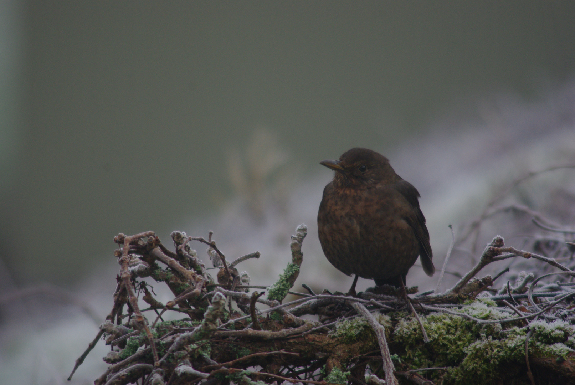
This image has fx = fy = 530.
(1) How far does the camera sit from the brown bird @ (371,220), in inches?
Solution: 28 inches
